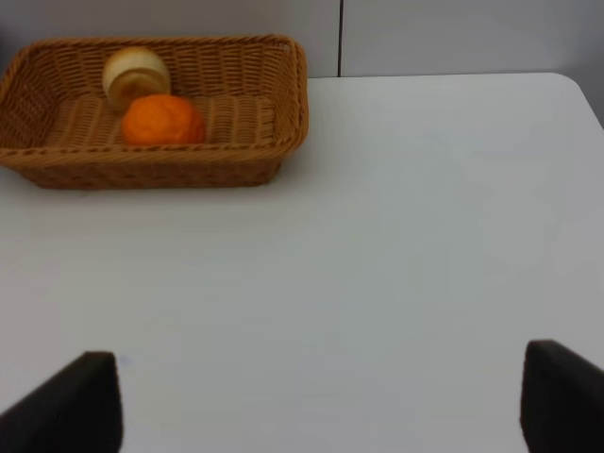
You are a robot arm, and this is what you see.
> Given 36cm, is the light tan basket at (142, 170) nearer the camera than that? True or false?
False.
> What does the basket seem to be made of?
Woven wicker or rattan
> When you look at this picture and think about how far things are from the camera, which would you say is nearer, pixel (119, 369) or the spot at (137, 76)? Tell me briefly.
Pixel (119, 369) is closest.
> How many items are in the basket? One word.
Two
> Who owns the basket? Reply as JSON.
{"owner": null, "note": "can't tell from the photo"}
